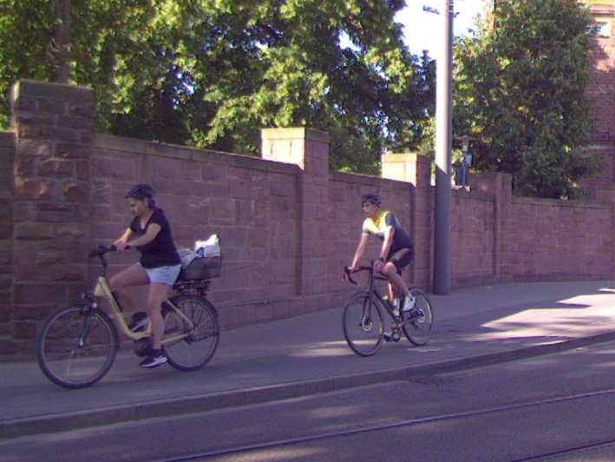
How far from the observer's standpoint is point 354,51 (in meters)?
32.8

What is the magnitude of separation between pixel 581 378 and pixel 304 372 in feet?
9.30

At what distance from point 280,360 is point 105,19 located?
47.2 feet

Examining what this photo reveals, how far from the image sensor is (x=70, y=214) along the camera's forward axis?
9552mm

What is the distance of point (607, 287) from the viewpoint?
59.8ft

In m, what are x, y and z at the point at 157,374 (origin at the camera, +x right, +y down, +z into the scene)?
(-1.35, 1.28, 8.28)

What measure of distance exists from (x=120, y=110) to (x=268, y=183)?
26.2 m

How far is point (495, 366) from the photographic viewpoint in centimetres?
930

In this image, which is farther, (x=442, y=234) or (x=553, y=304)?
(x=442, y=234)

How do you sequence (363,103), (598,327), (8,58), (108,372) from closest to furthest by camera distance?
(108,372), (598,327), (8,58), (363,103)

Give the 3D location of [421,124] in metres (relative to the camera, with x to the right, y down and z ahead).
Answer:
(3.83, -3.40, 28.18)

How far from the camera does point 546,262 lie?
71.9 ft

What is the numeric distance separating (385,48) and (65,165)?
78.4 ft

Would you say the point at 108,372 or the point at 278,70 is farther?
the point at 278,70

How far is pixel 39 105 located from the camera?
371 inches

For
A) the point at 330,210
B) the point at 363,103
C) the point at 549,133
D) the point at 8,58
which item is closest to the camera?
the point at 330,210

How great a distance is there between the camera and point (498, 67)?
26.3 meters

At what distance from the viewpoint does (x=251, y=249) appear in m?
12.2

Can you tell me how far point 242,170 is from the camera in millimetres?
12028

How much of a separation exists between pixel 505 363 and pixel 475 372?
62cm

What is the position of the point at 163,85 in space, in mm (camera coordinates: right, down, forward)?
(-6185, -6161, 39397)

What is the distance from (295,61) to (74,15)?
12.4 metres
